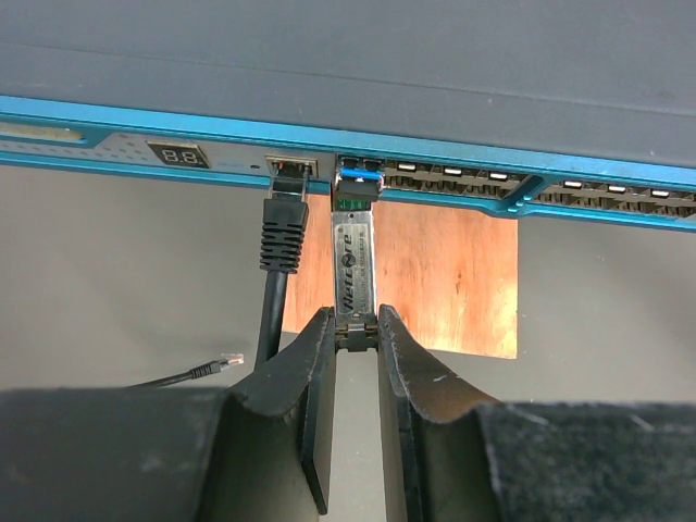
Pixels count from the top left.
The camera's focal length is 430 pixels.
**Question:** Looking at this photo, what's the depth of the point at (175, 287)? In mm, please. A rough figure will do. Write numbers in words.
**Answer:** three hundred ninety-one millimetres

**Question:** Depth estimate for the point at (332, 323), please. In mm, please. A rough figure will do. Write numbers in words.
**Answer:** one hundred twenty-four millimetres

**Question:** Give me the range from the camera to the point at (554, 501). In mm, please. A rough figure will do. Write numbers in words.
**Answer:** twenty-nine millimetres

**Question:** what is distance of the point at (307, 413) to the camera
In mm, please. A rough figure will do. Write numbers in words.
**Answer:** sixty-six millimetres

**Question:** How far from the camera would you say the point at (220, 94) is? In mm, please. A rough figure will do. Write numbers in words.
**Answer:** one hundred fourteen millimetres

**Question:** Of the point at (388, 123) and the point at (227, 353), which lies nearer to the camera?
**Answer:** the point at (388, 123)

